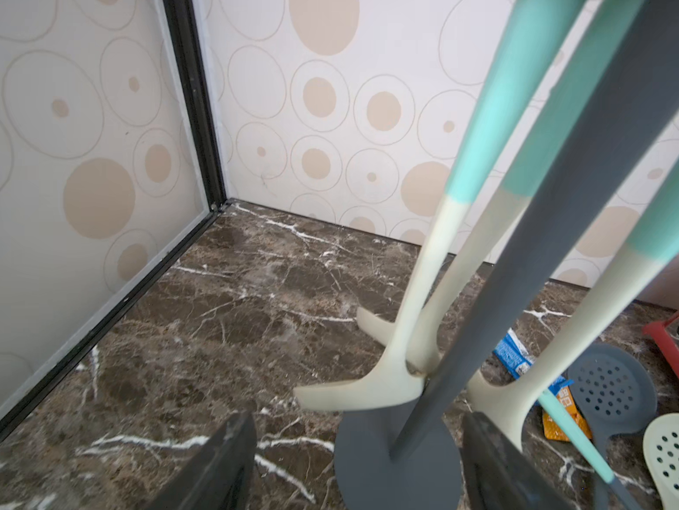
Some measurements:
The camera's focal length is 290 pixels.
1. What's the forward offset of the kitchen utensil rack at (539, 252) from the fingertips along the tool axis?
1.2 inches
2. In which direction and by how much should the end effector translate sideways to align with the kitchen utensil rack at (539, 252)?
2.5 inches right
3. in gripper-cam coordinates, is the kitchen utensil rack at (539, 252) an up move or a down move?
Up
